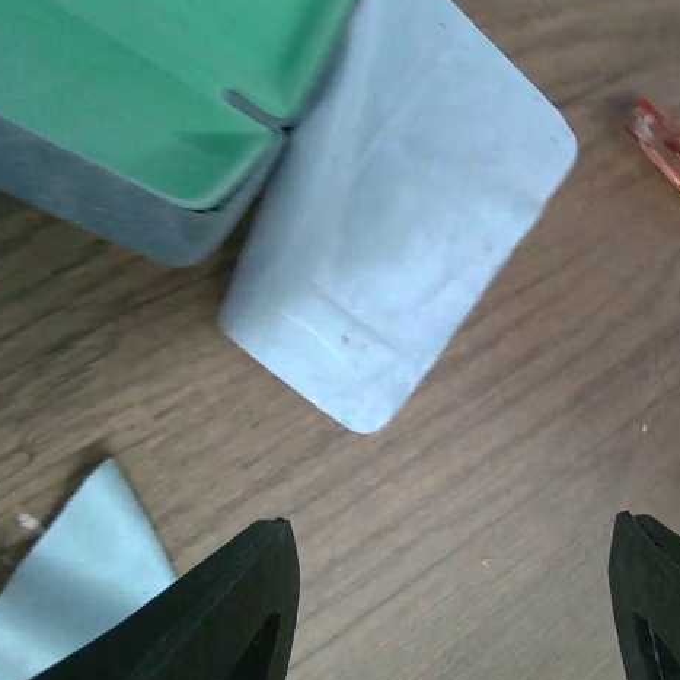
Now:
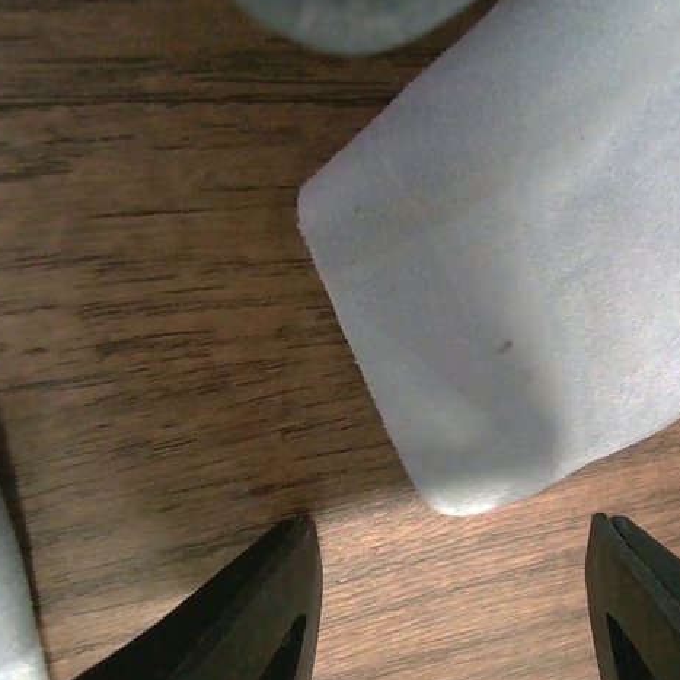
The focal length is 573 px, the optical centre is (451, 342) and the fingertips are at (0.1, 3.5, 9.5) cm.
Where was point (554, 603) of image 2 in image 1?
[444, 474]
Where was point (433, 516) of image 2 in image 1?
[348, 444]
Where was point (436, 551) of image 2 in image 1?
[358, 462]
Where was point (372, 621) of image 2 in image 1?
[344, 515]
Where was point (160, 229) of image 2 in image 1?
[164, 355]
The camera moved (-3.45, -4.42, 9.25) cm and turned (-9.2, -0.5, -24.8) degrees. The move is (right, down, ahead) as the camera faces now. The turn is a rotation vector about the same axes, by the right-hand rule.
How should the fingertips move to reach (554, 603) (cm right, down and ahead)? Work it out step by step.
Same point in image 1: (444, 474)
Lens distortion: small
With the camera's turn undone = (444, 474) rotated by (9.2, 0.5, 24.8) degrees = (415, 369)
Shift in y = 369 − 603 = -234 px
Pixels from centre = 369 − 342 = 27 px
Depth = (focal length × move down − pixels from centre × move ahead) ÷ shift = (573 × (-4.42) − 27 × 9.25) ÷ (-234) = (-2532.66 − 249.75) ÷ (-234) = -2782.41 ÷ (-234) = 11.9 cm
Right of the camera = (x − centre x) × depth ÷ focal length = (554 − 451) × 11.9 ÷ 573 = 2.1 cm
Down from the camera = (y − centre y) × depth ÷ focal length = (603 − 342) × 11.9 ÷ 573 = 5.4 cm
From the fingertips = (right, down, depth) − fingertips = (2.1, 5.4, 11.9) − (0.1, 3.5, 9.5) = (2.0, 1.9, 2.4) cm
Between the fingers? no
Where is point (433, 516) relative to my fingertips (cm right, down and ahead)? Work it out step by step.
Same point in image 1: (348, 444)
Lens distortion: small
With the camera's turn undone = (348, 444) rotated by (9.2, 0.5, 24.8) degrees = (341, 303)
Shift in y = 303 − 516 = -213 px
Pixels from centre = 303 − 342 = -39 px
Depth = (focal length × move down − pixels from centre × move ahead) ÷ shift = (573 × (-4.42) − (-39) × 9.25) ÷ (-213) = (-2532.66 − (-360.75)) ÷ (-213) = -2171.91 ÷ (-213) = 10.2 cm
Right of the camera = (x − centre x) × depth ÷ focal length = (433 − 451) × 10.2 ÷ 573 = -0.3 cm
Down from the camera = (y − centre y) × depth ÷ focal length = (516 − 342) × 10.2 ÷ 573 = 3.1 cm
From the fingertips = (right, down, depth) − fingertips = (-0.3, 3.1, 10.2) − (0.1, 3.5, 9.5) = (-0.4, -0.4, 0.7) cm
Between the fingers? maybe
